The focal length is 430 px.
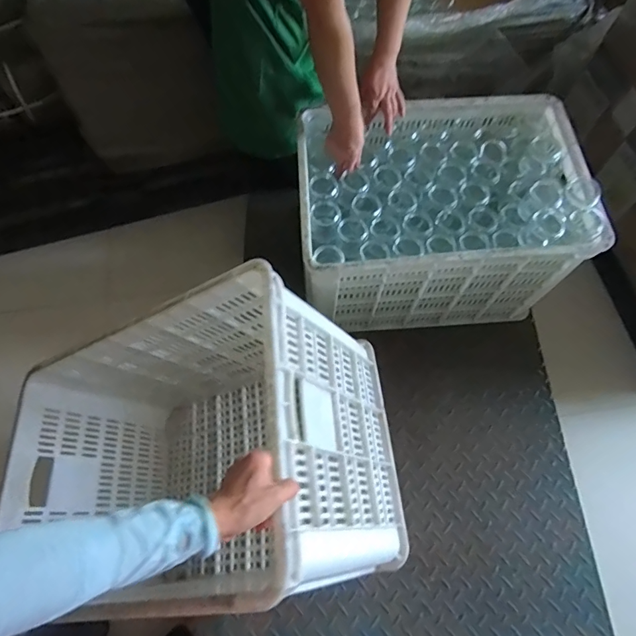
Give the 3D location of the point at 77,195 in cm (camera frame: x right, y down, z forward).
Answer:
(-75.3, -38.5, 134.3)

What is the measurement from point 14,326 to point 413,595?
4.518 feet

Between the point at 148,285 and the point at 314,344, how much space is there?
973 mm

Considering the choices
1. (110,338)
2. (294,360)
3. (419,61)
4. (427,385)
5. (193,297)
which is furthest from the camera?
(419,61)

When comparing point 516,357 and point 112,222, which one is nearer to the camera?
point 516,357

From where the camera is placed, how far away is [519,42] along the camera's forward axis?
1400 mm

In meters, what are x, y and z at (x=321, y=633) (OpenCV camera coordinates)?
(0.007, 0.619, 0.840)

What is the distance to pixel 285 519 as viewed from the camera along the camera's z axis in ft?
1.498

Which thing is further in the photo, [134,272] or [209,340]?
[134,272]

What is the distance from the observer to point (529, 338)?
1.104 m

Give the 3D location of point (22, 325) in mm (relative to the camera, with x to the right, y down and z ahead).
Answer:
(-950, 24, 1376)

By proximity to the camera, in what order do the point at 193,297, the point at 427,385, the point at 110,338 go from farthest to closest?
1. the point at 427,385
2. the point at 110,338
3. the point at 193,297

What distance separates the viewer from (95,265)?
1426 millimetres

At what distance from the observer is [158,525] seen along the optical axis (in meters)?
0.376

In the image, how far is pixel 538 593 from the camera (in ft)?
2.874

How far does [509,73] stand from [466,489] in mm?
1336

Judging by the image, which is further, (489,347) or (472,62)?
(472,62)

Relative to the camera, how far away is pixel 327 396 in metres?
0.649

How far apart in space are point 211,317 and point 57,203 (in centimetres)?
94.3

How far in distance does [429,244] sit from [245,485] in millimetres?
623

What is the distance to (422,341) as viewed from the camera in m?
1.110

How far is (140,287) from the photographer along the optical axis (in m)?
1.439

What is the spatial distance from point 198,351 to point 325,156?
508 mm
